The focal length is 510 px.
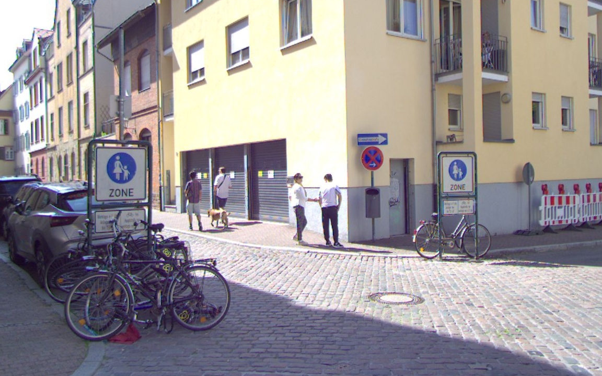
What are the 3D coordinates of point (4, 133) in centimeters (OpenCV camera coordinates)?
(-3377, -598, 5679)

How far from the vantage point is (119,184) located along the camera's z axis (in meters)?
7.15

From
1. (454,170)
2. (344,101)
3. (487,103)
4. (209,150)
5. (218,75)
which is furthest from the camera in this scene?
(209,150)

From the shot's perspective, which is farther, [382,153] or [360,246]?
[382,153]

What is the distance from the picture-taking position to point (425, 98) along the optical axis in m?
14.4

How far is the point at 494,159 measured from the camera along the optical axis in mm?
14183

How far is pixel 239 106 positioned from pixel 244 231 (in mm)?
4526

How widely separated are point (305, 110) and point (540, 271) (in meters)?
7.20

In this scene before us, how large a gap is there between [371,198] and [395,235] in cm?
124

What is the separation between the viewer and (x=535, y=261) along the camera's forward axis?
956 centimetres

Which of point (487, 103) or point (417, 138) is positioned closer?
point (417, 138)

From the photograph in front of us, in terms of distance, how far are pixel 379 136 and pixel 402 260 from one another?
3.83 meters

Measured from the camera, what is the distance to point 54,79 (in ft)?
130

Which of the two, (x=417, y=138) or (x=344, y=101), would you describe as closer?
(x=344, y=101)

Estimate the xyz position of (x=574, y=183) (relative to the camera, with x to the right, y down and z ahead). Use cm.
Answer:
(853, -15, 1658)

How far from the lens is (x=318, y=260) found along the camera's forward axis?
9741mm

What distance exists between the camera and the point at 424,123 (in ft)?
47.4

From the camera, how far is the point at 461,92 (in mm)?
13706

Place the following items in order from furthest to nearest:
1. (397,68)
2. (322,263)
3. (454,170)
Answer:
(397,68), (454,170), (322,263)

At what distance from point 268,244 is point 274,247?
0.26 meters

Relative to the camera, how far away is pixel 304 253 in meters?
10.7

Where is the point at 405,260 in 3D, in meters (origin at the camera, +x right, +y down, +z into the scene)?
(1.97, 1.33, 9.89)

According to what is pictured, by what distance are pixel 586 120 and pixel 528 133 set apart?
6.71 meters
